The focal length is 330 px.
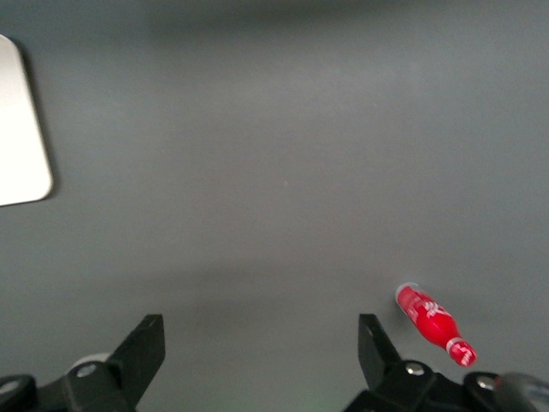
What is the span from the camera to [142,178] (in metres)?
0.557

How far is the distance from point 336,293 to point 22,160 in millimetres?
584

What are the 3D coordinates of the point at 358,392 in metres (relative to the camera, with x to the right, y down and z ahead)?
(0.153, 0.357, 0.629)

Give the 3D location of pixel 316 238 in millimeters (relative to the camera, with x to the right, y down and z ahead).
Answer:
(68, 56, 582)

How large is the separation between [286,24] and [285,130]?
0.167 m

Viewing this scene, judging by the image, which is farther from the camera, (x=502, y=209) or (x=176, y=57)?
(x=502, y=209)

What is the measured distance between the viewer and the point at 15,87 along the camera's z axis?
52.9 cm

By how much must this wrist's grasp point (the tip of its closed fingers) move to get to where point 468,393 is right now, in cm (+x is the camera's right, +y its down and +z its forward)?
(6.0, -0.4, -6.8)

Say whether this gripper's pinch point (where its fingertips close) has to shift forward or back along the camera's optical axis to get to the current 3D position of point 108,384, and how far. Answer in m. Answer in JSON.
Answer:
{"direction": "back", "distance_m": 0.057}

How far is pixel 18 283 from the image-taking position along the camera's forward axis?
578 millimetres

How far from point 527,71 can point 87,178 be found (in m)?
0.759

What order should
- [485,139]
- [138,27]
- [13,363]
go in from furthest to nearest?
[13,363]
[485,139]
[138,27]

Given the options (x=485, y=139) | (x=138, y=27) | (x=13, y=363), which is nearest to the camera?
(x=138, y=27)

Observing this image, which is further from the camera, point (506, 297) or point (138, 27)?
point (506, 297)

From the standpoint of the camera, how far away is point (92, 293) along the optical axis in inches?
23.02

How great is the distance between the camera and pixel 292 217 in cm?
57.5

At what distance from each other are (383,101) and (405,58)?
7.7 centimetres

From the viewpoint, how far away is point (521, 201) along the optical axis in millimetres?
582

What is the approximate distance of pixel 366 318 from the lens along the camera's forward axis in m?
0.135

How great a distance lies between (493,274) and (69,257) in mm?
762

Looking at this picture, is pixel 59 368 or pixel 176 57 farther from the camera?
pixel 59 368

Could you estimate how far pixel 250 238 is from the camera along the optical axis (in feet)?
1.896

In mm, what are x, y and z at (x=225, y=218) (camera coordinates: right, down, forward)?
(-92, 21, 571)

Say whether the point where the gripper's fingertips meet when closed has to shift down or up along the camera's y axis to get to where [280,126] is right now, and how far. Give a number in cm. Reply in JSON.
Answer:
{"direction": "up", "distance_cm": 18.7}

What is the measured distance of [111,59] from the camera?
52.8 centimetres

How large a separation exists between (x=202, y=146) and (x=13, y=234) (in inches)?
14.27

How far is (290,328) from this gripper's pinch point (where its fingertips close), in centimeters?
48.3
